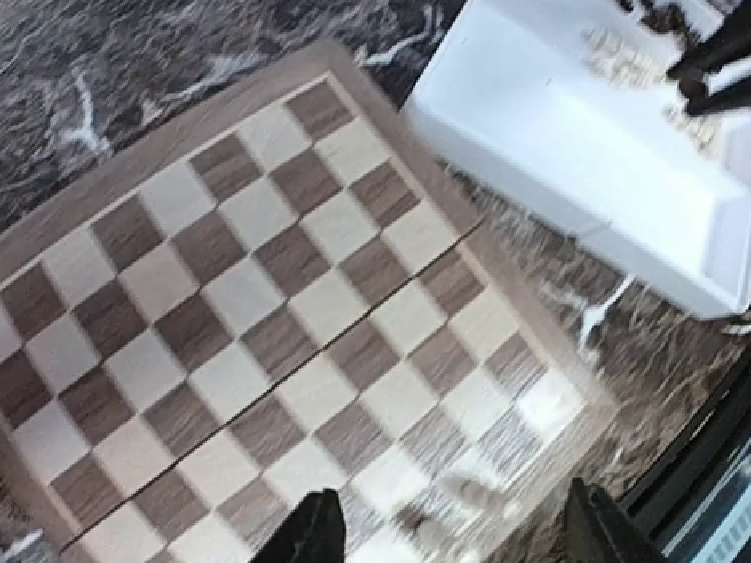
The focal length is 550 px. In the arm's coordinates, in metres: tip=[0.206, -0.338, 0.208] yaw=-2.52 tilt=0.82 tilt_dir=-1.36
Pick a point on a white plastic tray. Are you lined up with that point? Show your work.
White plastic tray: at (508, 101)
Spot straight below the gripper: (314, 442)
Offset right in the image ≈ 0.122 m
Offset up in the image ≈ 0.214 m
Image right, in the arm's axes = (cos(yaw), sin(yaw)) = (cos(-2.52), sin(-2.52)) = (-0.813, -0.582)
Image up, in the arm's axes = (-sin(yaw), cos(yaw)) = (0.582, -0.813)
Move = offset right × image right + offset up × image up = 0.122 × (-0.813, -0.582) + 0.214 × (0.582, -0.813) = (0.025, -0.245) m
New position = tip + move = (0.206, -0.338) + (0.025, -0.245) = (0.231, -0.583) m
Distance to move = √(0.025² + (-0.245)²) = 0.246 m
Lined up (within 0.02 m)? 0.246 ≥ 0.02, so no
